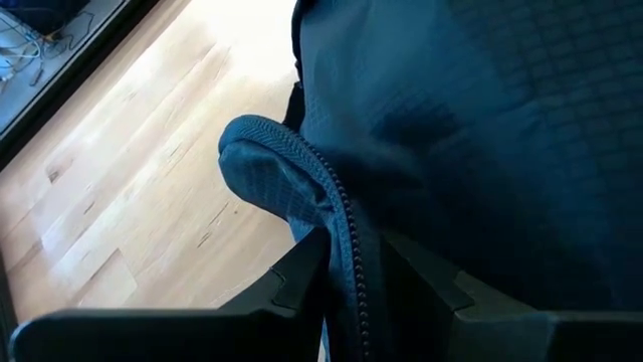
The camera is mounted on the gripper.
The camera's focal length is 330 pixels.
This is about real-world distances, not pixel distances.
Q: The spot at (405, 200) to the spot at (172, 290), how far? Roughly is fine. Use a full sentence.
A: The 3D distance between the spot at (405, 200) and the spot at (172, 290) comes to 181 mm.
Q: Tell me how far into the scene the spot at (405, 200) sits, measured from the camera. Roughly is fine. Use a full sentence.
A: The spot at (405, 200) lies at roughly 137 mm from the camera.
Q: Estimate the distance from the camera to the spot at (172, 290). Roughly is fine. Use a full sentence.
A: The spot at (172, 290) has a depth from the camera of 229 mm.
Q: Does the spot at (37, 239) sit beyond the 200 mm mark from the camera?
A: Yep.
Q: Depth estimate for the spot at (188, 315), please. Roughly is fine. Use a full sentence.
A: The distance from the camera to the spot at (188, 315) comes out to 34 mm.
